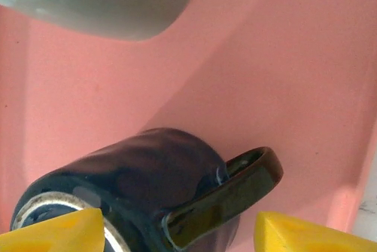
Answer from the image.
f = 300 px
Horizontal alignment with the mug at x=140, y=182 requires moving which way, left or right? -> Left.
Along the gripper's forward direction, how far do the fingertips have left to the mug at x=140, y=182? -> 23 millimetres.
